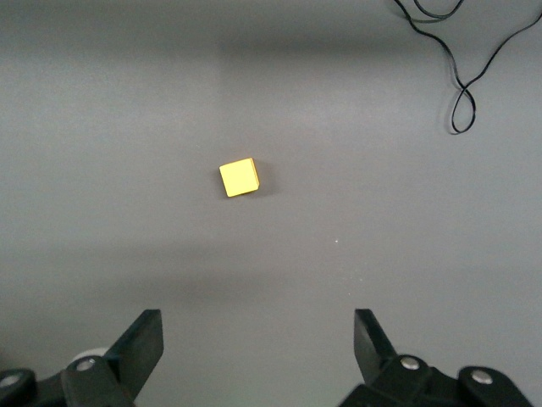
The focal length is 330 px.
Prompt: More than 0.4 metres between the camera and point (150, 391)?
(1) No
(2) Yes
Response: 2

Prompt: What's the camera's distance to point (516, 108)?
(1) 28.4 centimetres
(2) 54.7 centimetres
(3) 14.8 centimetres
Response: 2

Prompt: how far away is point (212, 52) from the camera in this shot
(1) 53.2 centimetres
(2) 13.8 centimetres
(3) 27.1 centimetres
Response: 1

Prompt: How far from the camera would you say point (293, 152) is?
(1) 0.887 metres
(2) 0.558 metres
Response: 2

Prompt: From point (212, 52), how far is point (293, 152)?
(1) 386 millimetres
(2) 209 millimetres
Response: 2

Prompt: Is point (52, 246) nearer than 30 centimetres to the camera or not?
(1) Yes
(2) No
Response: 2

